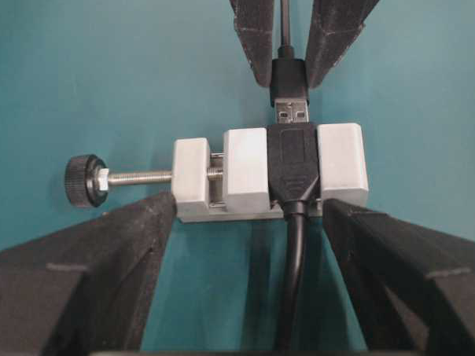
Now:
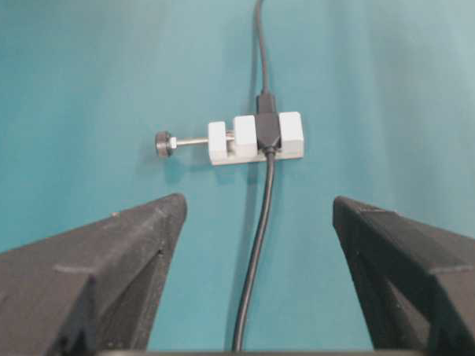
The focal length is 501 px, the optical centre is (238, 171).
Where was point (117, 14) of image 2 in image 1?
out of view
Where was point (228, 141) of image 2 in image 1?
[212, 181]
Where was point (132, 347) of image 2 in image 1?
on the gripper
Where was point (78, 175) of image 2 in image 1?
out of view
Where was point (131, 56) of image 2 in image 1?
[59, 4]
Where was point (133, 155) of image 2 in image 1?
[40, 192]
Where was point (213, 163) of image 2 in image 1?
[182, 219]
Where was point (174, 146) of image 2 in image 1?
[104, 187]
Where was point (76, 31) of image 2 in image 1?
out of view
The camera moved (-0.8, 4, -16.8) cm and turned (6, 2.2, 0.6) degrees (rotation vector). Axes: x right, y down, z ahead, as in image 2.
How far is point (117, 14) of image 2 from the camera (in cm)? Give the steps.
In image 1: out of view, so can't triangulate
Estimated depth ≈ 44.8 cm
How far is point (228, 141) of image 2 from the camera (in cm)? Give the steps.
In image 1: (212, 181)
Lens distortion: small
Without the rotation = (212, 181) rotated by (-6, -2.2, -0.6) degrees = (193, 234)
Parallax in y = 234 - 141 = 93 px
Pixels from centre = 234 - 171 = 63 px
Depth = (focal length · move down - pixels from centre · move ahead) / parallax = (501 · 4 - 63 · (-16.8)) / 93 = (2004 - (-1058.4)) / 93 = 3062.4 / 93 = 32.9 cm
